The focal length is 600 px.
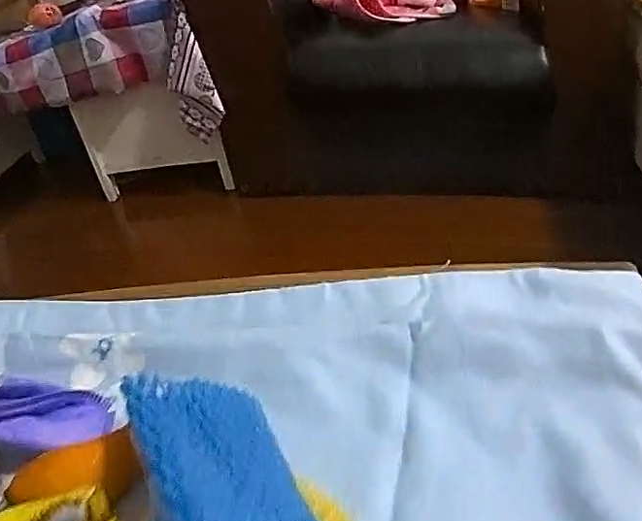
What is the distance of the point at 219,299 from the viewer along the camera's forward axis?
0.30 metres

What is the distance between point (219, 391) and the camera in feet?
0.71

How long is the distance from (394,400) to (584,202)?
3.892ft

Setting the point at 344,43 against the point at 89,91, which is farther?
the point at 89,91

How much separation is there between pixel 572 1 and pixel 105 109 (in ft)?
3.70

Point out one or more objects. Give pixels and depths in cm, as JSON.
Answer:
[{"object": "checkered side table", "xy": [35, 73], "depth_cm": 133.9}, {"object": "blue scrubber", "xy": [210, 471], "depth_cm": 16.6}, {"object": "black armchair", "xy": [423, 24], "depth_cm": 123.9}]

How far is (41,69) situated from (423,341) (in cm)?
139.3

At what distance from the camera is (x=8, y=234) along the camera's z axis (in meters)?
1.61

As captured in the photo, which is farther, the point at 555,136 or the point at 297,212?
the point at 297,212

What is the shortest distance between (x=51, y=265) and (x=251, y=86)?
0.67 metres

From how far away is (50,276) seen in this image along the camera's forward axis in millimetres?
1364

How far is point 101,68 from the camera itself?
1.32m

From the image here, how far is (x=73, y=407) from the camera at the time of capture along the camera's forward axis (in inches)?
9.36

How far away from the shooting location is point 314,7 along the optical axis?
4.649 ft

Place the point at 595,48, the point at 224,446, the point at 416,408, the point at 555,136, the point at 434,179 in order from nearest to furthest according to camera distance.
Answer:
the point at 224,446
the point at 416,408
the point at 595,48
the point at 555,136
the point at 434,179

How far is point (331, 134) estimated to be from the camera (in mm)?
1314

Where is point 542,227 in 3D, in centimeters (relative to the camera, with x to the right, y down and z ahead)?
(47.2, -8.7, 121.2)

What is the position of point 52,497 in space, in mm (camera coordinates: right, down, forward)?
(-95, 85, 187)
